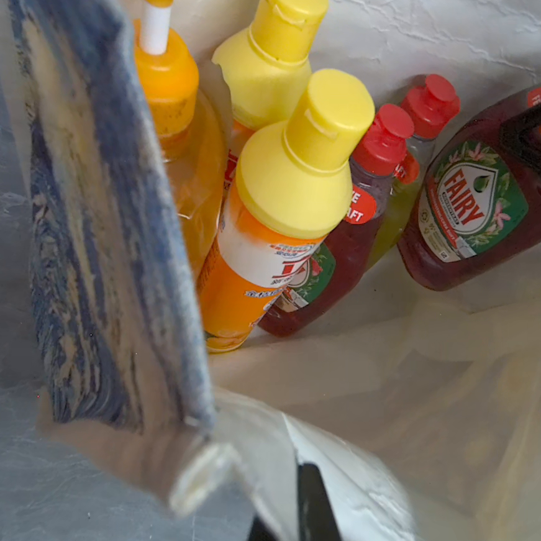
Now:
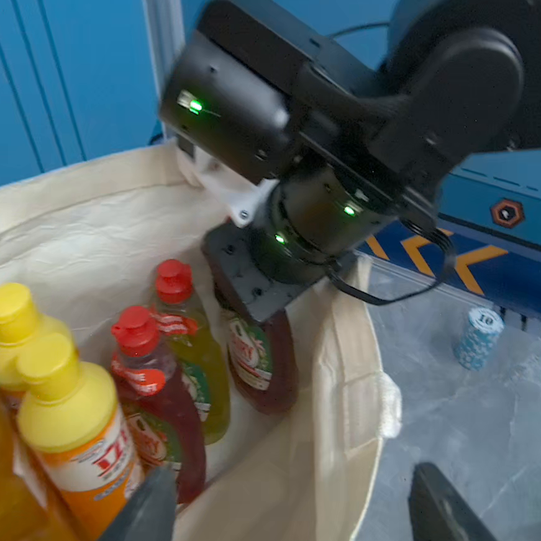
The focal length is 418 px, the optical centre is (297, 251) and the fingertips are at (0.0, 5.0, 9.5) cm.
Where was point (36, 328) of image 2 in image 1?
[304, 58]
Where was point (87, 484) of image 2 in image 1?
[255, 275]
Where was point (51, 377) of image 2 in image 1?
[340, 136]
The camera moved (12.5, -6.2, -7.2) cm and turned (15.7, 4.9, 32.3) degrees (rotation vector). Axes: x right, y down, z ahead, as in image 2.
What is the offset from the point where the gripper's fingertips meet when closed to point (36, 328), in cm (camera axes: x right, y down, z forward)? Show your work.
Same point in image 1: (304, 58)
Lens distortion: small
Corrected for the turn = (304, 58) rotated by (-15.7, -4.9, -32.3) degrees = (203, 211)
Shift in x = 203 - 36 = 167 px
Pixels from centre = 203 - 297 = -94 px
Depth = (focal length × move right - pixels from centre × move ahead) / shift = (418 × 12.5 - (-94) × (-7.2)) / 167 = (5225 - 676.8) / 167 = 4548.2 / 167 = 27.2 cm
Right of the camera ≈ -16.9 cm
Down from the camera ≈ 4.7 cm
Offset = (right, down, depth) - fingertips = (-16.9, 4.7, 27.2) - (0.0, 5.0, 9.5) = (-16.9, -0.3, 17.7) cm
Would the fingertips close on that exact spot? no
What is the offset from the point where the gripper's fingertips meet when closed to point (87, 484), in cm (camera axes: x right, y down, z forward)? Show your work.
Same point in image 1: (255, 275)
Lens distortion: small
Corrected for the turn = (255, 275) rotated by (-15.7, -4.9, -32.3) degrees = (271, 421)
Shift in x = 271 - 87 = 184 px
Pixels from centre = 271 - 297 = -26 px
Depth = (focal length × move right - pixels from centre × move ahead) / shift = (418 × 12.5 - (-26) × (-7.2)) / 184 = (5225 - 187.2) / 184 = 5037.8 / 184 = 27.4 cm
Right of the camera ≈ -13.6 cm
Down from the camera ≈ 14.4 cm
Offset = (right, down, depth) - fingertips = (-13.6, 14.4, 27.4) - (0.0, 5.0, 9.5) = (-13.6, 9.4, 17.9) cm
Would the fingertips close on that exact spot? no
